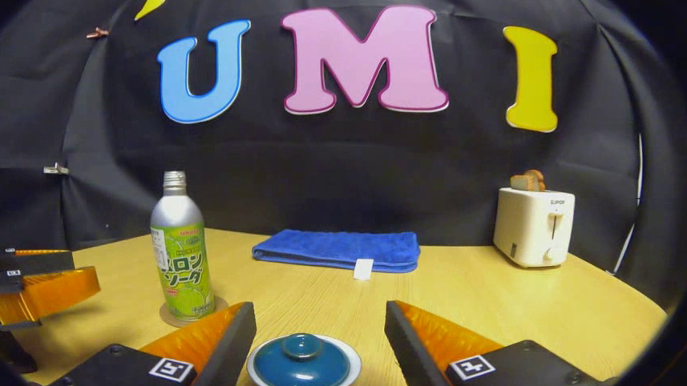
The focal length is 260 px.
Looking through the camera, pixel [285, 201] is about 69.1 cm away.
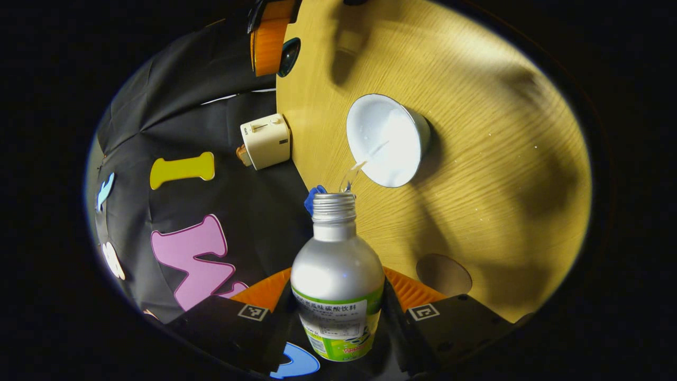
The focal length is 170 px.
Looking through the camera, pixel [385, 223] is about 25.3 cm away.
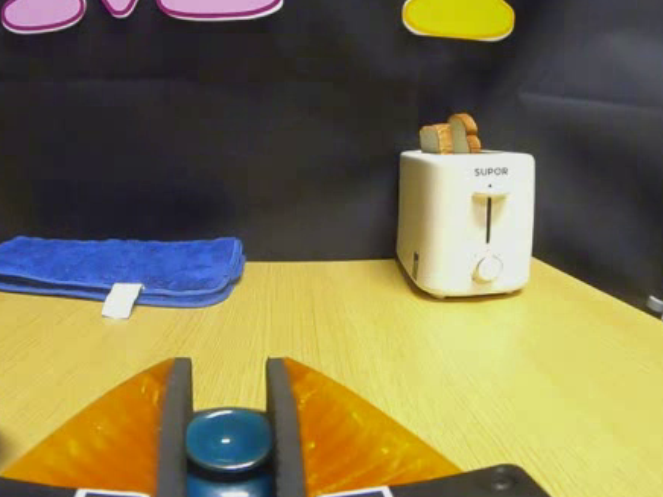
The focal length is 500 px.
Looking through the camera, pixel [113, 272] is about 54.2 cm away.
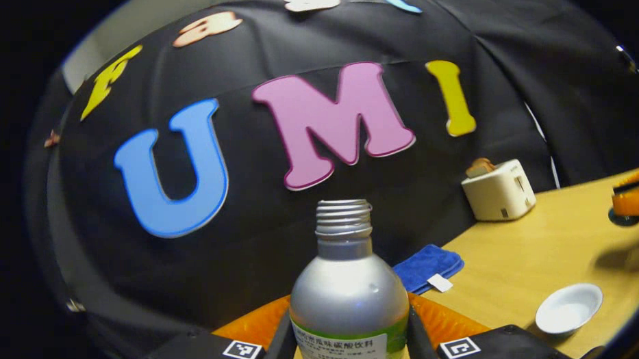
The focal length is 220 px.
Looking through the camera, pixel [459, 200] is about 57.7 cm away.
